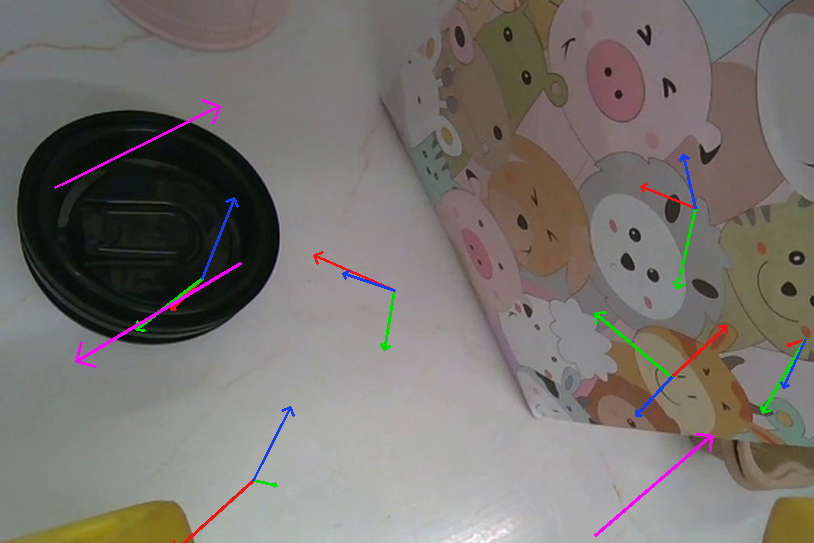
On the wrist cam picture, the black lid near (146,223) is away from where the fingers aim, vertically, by 0.6 cm up.
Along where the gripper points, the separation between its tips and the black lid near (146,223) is 15.6 cm.
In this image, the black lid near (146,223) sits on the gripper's left.
